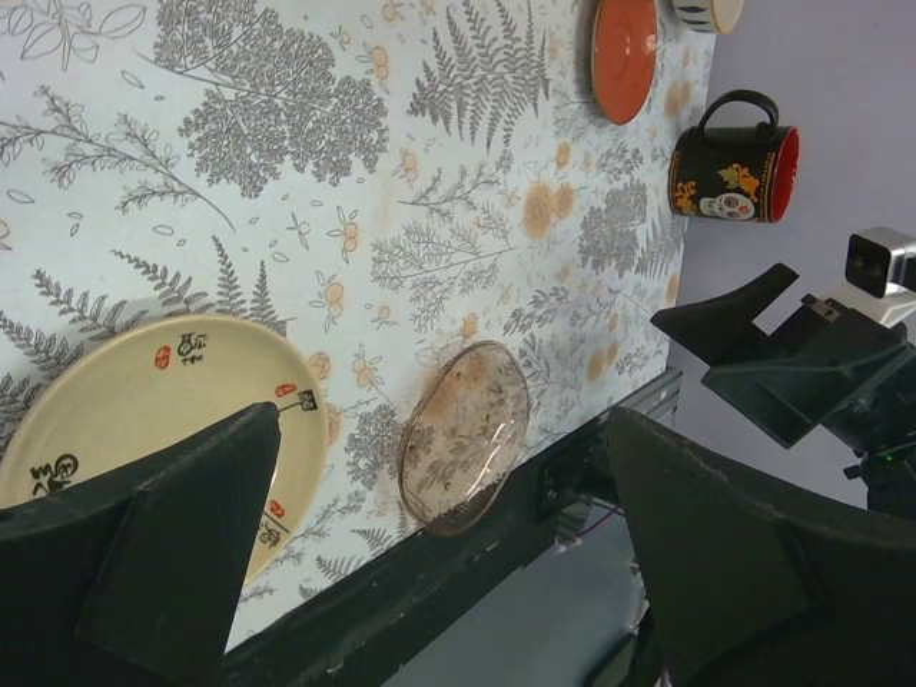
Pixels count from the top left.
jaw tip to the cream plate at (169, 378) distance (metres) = 0.163
